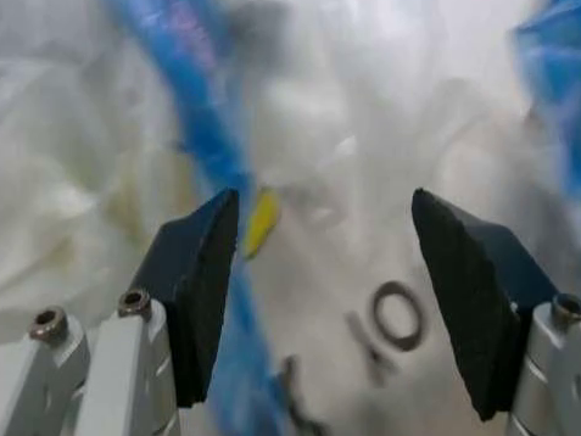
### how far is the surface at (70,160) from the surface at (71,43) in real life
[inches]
Around 1.8 inches

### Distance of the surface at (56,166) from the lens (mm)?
Around 213 millimeters

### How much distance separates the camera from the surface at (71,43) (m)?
Around 0.201 meters

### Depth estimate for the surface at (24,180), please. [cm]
Around 20.8 centimeters

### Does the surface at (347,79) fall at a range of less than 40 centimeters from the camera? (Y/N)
Y

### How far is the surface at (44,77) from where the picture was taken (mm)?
Around 199 millimeters

